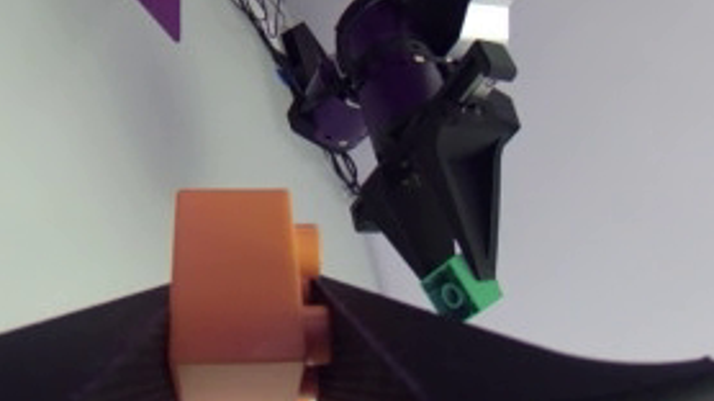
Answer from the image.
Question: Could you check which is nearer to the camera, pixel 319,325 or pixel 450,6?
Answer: pixel 319,325

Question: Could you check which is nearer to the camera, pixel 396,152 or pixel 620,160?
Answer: pixel 396,152

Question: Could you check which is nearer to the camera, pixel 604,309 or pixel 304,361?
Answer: pixel 304,361

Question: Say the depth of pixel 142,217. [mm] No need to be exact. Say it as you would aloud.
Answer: three hundred eighty-three millimetres

